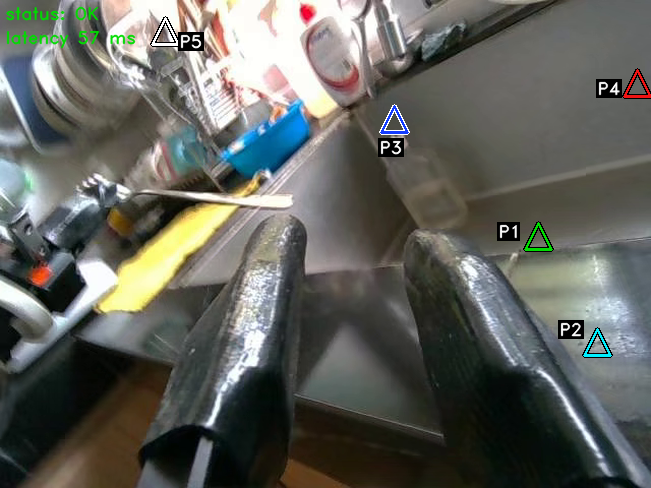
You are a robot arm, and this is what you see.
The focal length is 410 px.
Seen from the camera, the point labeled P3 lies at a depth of 62.5 cm.
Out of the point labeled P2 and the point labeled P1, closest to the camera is the point labeled P2.
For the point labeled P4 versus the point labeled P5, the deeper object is the point labeled P5.
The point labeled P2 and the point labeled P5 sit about 74.8 cm from each other.
